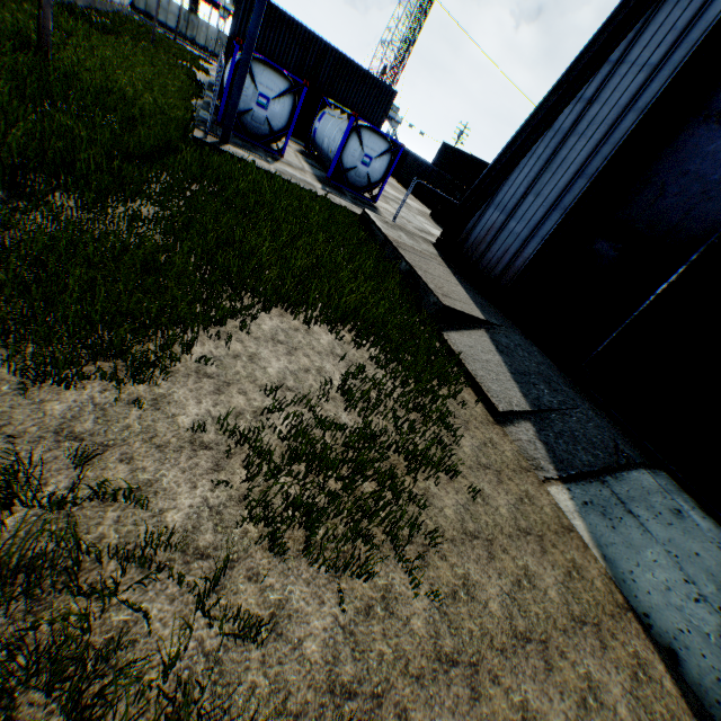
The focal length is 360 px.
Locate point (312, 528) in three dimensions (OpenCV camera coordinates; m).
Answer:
(-0.43, 1.50, 3.21)

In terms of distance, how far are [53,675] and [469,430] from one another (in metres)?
5.37

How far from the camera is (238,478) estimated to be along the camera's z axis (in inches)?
132

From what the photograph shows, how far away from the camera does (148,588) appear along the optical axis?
242 centimetres

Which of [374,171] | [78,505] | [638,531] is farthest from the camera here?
[374,171]

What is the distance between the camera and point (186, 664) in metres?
2.22

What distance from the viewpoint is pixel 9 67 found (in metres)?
7.88

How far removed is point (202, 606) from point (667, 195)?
1177cm

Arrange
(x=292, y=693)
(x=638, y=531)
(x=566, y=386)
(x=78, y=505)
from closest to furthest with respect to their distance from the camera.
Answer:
(x=292, y=693)
(x=78, y=505)
(x=638, y=531)
(x=566, y=386)

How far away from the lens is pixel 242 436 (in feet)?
11.8

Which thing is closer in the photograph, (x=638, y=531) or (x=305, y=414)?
(x=305, y=414)

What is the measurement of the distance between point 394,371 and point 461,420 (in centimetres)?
142

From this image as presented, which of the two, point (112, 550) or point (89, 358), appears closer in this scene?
point (112, 550)

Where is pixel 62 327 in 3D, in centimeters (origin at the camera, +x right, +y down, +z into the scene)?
(-297, -33, 359)

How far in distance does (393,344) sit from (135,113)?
9.89 metres

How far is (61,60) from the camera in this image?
10320 mm

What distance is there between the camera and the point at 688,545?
5.43 meters

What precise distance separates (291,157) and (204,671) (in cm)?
1973

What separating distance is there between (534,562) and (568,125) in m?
12.0

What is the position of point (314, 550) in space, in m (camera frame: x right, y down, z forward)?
(-0.40, 1.67, 3.17)

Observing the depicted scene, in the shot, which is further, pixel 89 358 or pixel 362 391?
pixel 362 391

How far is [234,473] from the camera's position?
337cm

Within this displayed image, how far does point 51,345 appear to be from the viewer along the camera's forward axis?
3.48 m
